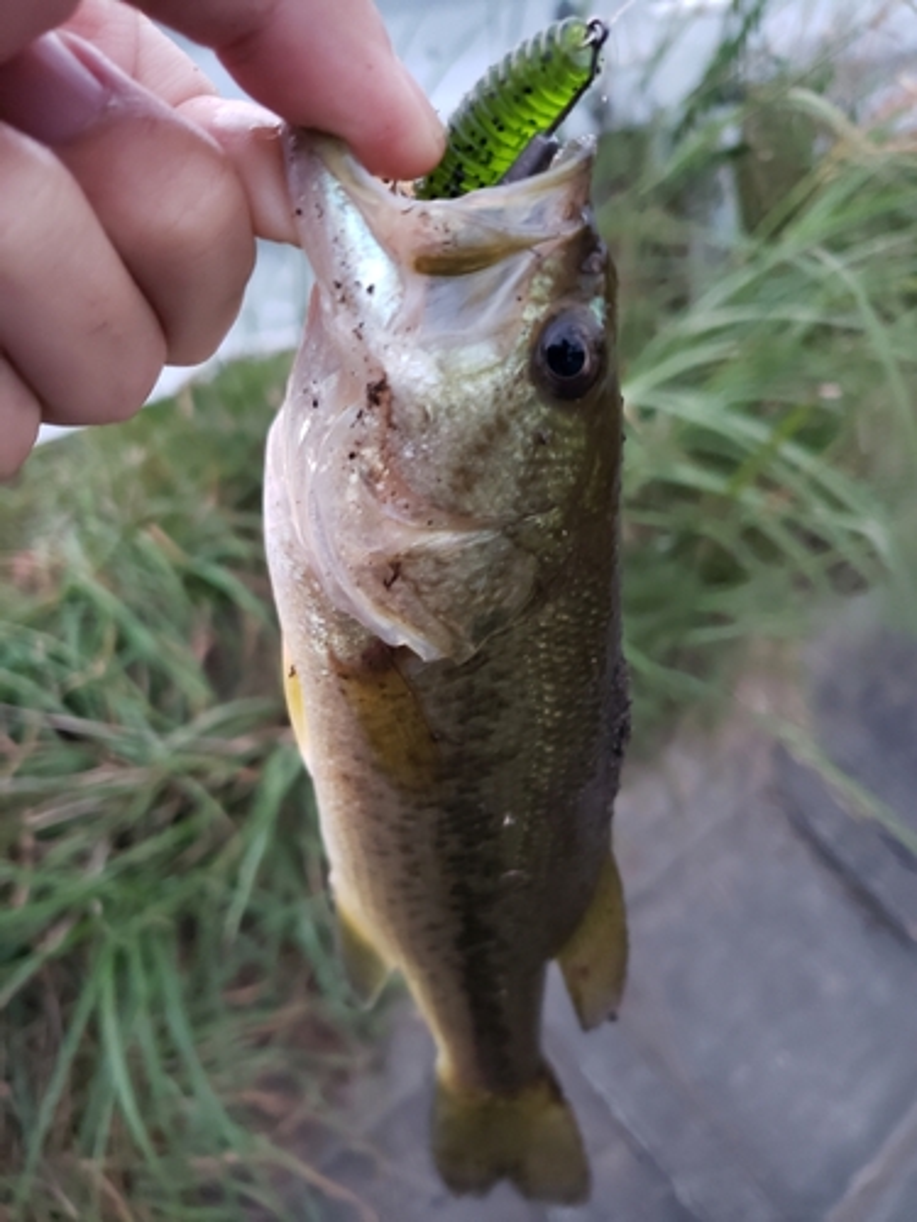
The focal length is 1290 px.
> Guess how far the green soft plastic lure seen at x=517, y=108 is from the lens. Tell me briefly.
Maybe 0.19 m.
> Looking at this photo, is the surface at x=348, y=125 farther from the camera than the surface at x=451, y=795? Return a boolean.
false
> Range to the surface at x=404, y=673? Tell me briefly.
Roughly 0.23 m from the viewpoint.
